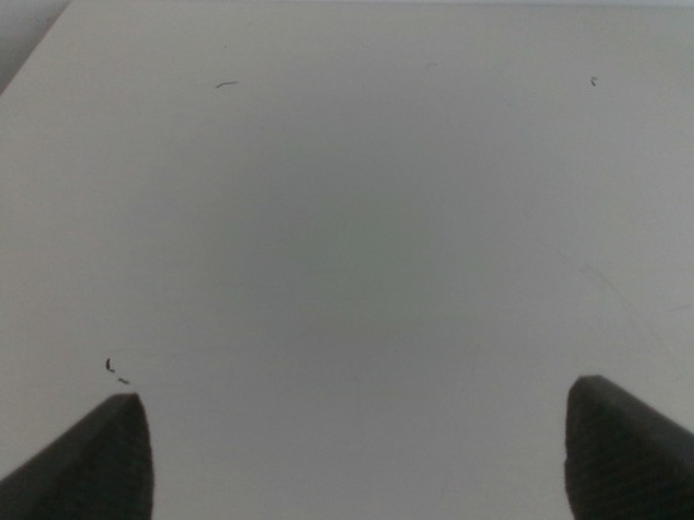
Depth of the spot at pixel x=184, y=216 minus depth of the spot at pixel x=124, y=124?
-7.2 cm
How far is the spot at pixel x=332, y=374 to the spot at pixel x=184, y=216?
13.2 cm
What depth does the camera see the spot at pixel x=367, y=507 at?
23.3 cm
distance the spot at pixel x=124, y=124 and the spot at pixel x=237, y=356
21.3 cm
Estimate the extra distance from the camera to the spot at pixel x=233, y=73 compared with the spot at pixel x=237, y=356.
20.1 cm
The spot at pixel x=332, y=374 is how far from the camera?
27.7 cm
